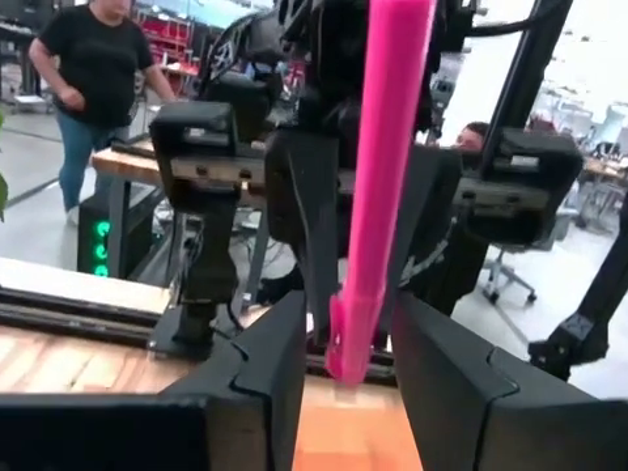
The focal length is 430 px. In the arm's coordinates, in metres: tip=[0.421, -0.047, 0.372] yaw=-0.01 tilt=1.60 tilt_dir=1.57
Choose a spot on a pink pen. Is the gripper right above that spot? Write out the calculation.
Pink pen: pixel (370, 234)
Where the gripper would land: (356, 312)
Error right in the picture ~ -0.004 m
Error up in the picture ~ -0.013 m, after correcting for the viewing angle (in raw pixels, the point is above the landing spot)
Picture right, in the arm's axes = (cos(yaw), sin(yaw)) = (cos(-0.01), sin(-0.01)) = (1.000, -0.010)
Picture up, in the arm's axes = (-sin(yaw), cos(yaw)) = (0.010, 1.000)
Move = error right * picture right + error up * picture up = -0.004 * (1.000, -0.010) + (-0.013) * (0.010, 1.000) = (-0.004, -0.013) m
New position = tip + move = (0.421, -0.047) + (-0.004, -0.013) = (0.417, -0.060) m
Length of the move = sqrt((-0.004)**2 + (-0.013)**2) = 0.014 m
Lined up (within 0.02 m)? 0.014 < 0.02, so yes
